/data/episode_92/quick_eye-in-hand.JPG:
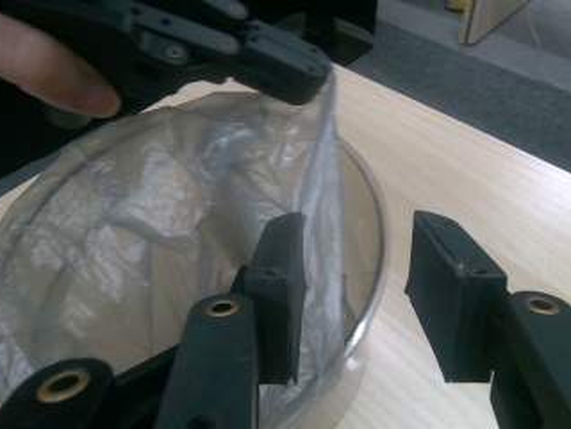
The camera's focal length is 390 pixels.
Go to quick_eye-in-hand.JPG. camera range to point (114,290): 16.8 centimeters
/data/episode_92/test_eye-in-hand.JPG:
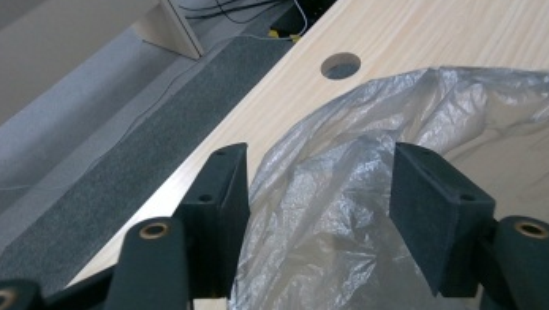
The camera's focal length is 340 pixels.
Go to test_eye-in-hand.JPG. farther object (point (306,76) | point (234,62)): Point (234,62)
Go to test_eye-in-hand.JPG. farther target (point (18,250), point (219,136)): Point (18,250)
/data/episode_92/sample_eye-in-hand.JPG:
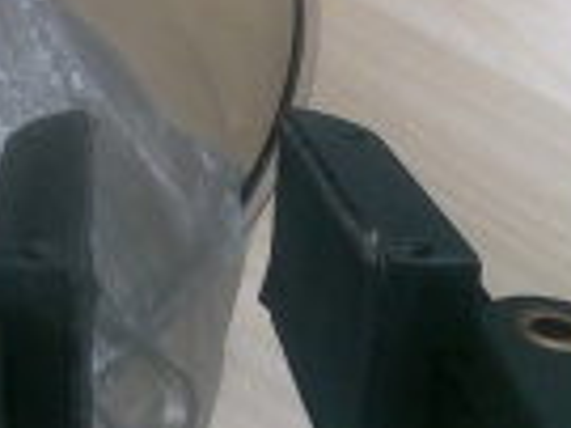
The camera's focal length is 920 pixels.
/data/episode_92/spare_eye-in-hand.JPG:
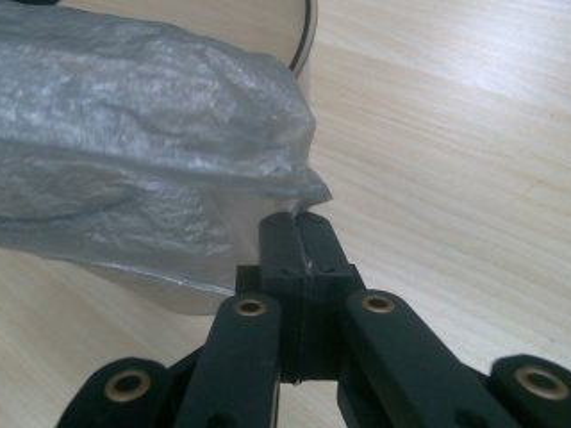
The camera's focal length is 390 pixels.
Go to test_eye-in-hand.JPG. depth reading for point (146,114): 160.0 centimeters
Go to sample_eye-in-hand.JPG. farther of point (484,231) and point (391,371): Point (484,231)
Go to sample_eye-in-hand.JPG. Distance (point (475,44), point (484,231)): 7.8 centimeters
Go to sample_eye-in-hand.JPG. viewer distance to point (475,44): 35.7 centimeters
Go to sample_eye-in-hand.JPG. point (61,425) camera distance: 7.3 centimeters
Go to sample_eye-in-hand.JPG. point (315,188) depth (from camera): 9.0 centimeters
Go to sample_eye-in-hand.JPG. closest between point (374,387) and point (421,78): Point (374,387)
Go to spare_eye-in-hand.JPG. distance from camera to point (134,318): 25.4 centimeters
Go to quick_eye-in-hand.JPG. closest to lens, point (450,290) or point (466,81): Point (450,290)
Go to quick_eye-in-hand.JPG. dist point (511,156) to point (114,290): 36.3 centimeters
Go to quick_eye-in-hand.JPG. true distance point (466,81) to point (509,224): 130.7 centimeters
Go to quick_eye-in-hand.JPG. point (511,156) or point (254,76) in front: Point (254,76)
